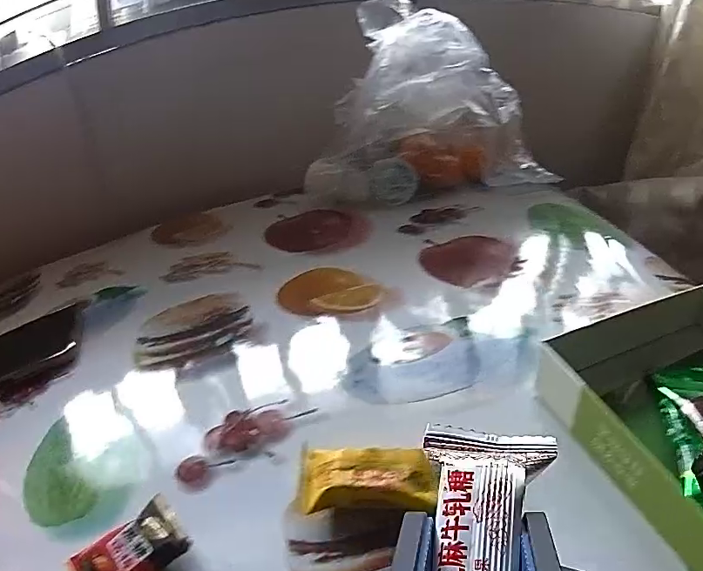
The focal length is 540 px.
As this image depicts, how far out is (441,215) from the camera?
0.494 meters

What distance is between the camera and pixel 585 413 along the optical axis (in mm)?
240

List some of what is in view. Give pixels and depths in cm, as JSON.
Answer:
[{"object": "small red-and-black candy", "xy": [129, 560], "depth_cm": 21.4}, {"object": "yellow wrapped cake", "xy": [368, 477], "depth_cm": 23.2}, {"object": "fruit-print worktop", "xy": [168, 420], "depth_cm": 30.7}]

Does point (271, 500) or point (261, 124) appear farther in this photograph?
point (261, 124)

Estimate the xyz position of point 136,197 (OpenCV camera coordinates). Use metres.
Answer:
(-0.242, -0.106, 0.562)

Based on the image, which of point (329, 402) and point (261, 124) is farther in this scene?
point (261, 124)

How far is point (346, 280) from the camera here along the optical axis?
0.412m

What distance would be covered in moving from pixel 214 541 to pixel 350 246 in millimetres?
280

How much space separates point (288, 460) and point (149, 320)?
193 mm

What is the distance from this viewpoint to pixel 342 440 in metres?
0.278

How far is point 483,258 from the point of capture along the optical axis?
16.63 inches

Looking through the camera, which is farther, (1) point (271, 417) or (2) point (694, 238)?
(2) point (694, 238)

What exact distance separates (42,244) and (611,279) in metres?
0.580

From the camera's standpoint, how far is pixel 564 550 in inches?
8.01

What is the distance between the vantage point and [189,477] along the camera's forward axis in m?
0.268

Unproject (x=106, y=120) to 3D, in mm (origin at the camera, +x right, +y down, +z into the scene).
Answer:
(-270, -187, 523)

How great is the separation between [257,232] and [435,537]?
1.397 feet

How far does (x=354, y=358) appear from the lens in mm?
334
